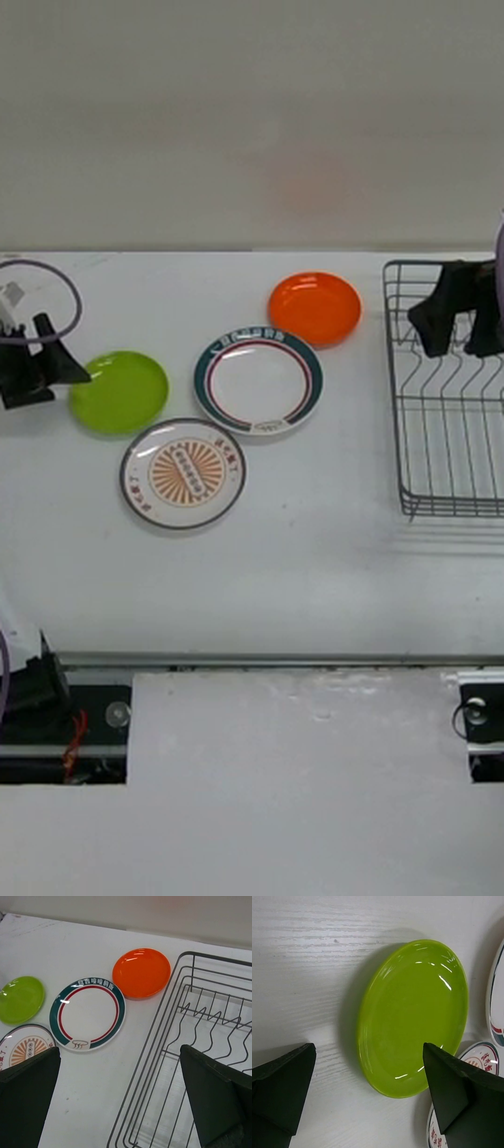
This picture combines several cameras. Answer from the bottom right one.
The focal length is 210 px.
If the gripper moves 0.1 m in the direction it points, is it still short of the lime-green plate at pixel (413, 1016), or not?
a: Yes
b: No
b
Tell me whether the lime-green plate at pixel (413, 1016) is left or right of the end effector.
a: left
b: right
b
